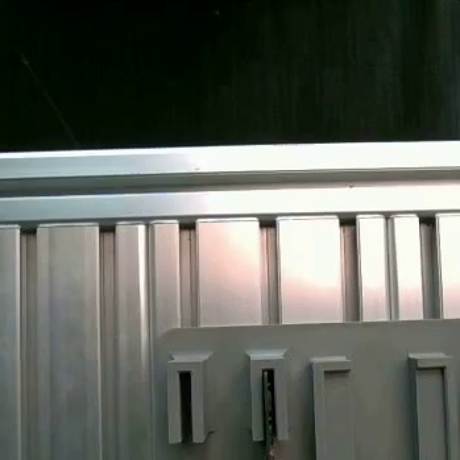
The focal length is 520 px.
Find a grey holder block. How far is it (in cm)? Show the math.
Position in the image: (432, 376)
Endpoints: (413, 421), (458, 419)
Apparent span = sqrt((458 - 413)^2 + (421 - 419)^2) = 45 px
Actual span ≈ 2.0 cm
Distance = focal length * actual span / apparent span = 520 * 2.0 / 45 = 23.1 cm
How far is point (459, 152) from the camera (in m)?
0.261
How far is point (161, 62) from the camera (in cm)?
110.7
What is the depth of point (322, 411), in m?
0.238
